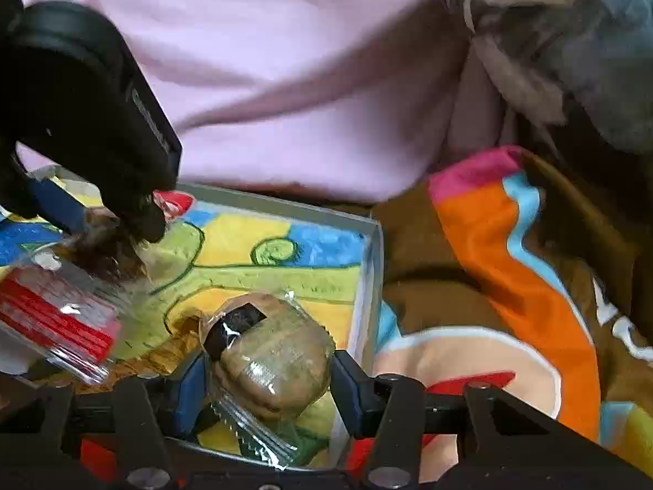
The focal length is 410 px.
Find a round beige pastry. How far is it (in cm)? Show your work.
Location: (275, 367)
Opposite edges: (230, 392), (304, 312)
Span in pixels = √((304 - 230)² + (392 - 312)²) = 109 px
Real span ≈ 3.8 cm
Depth = focal length · real span / span in pixels = 410 · 3.8 / 109 = 14.3 cm
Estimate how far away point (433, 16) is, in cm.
41.5
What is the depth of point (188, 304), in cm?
26.4
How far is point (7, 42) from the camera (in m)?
0.07
